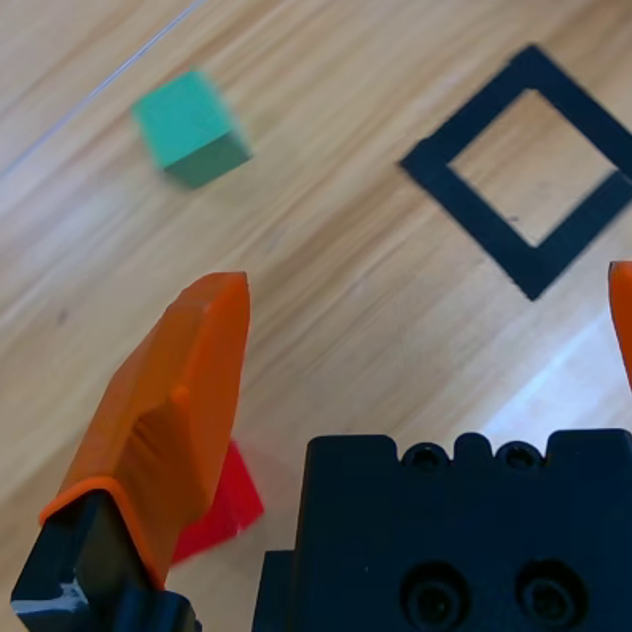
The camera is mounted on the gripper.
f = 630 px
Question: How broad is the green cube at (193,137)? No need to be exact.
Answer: 4 cm

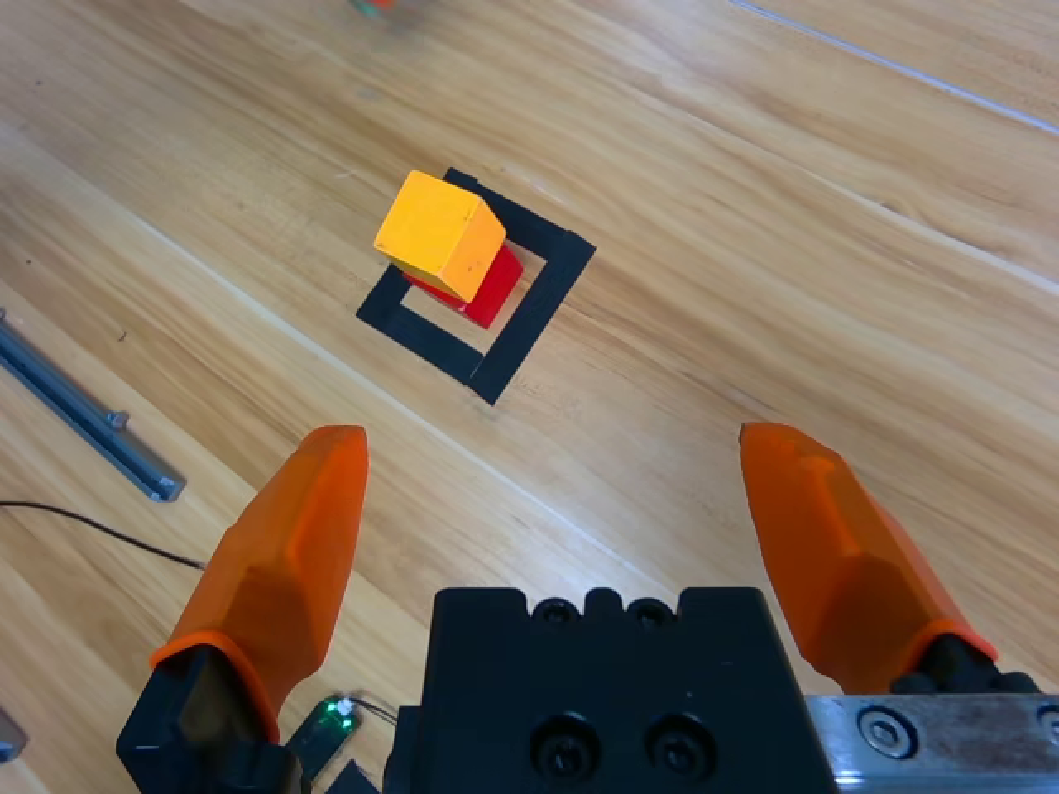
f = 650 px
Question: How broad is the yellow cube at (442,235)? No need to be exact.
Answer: 5 cm

